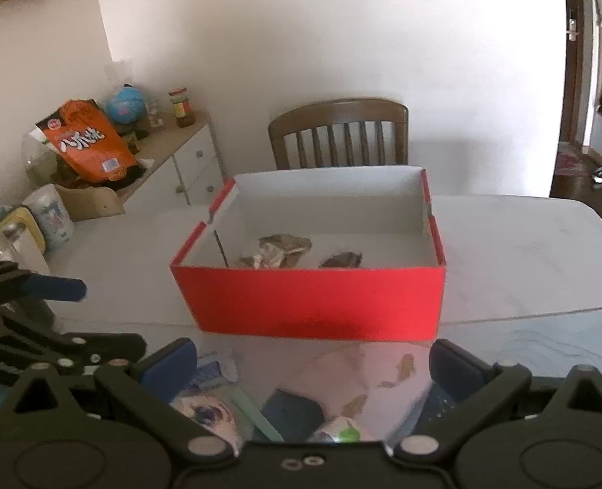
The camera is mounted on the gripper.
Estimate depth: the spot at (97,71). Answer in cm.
105.0 cm
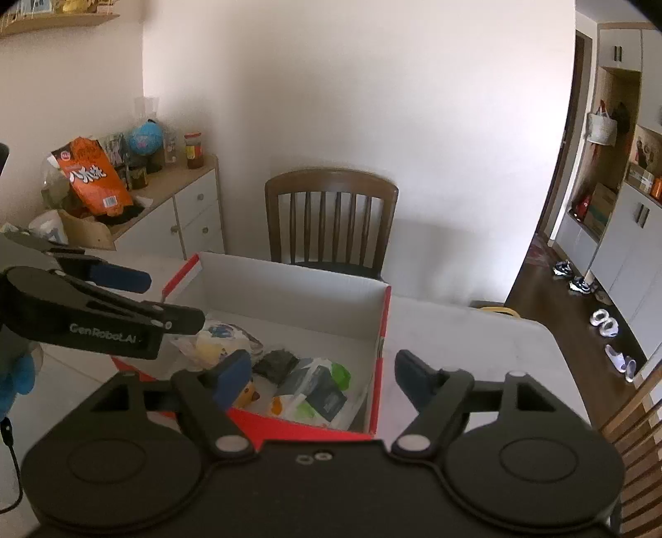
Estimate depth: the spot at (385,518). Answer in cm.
3.8 cm
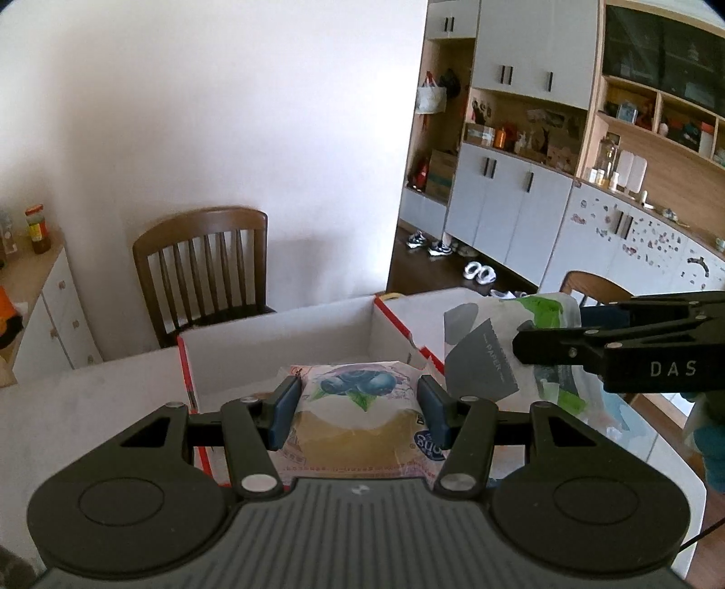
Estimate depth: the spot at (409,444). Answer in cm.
11.8 cm
